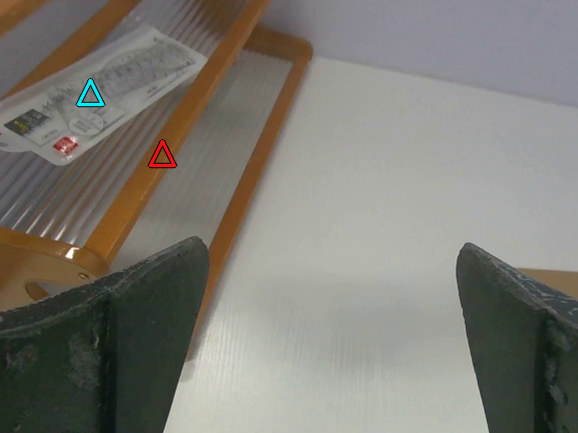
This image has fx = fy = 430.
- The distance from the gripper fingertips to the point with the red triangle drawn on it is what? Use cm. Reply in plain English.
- Distance from the claw tips to the point with the red triangle drawn on it is estimated at 23.9 centimetres.
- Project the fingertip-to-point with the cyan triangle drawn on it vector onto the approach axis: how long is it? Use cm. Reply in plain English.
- Only counting the approach direction, the point with the cyan triangle drawn on it is forward of the fingertip plane by 21.3 centimetres.
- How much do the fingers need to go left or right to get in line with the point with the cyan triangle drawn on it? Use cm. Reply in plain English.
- The horizontal offset in the image from the tool tip to the point with the cyan triangle drawn on it is 21.4 centimetres to the left.
